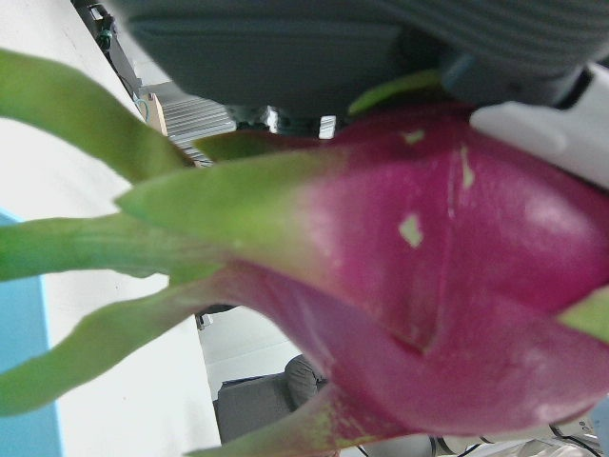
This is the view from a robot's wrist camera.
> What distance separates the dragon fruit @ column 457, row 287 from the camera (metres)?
0.080
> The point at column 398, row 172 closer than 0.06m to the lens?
no
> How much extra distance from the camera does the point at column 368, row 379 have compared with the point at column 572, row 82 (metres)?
0.024
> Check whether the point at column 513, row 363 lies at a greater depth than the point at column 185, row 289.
no
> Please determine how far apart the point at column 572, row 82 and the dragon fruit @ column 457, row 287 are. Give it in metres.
0.039
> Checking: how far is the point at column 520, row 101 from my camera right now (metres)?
0.075
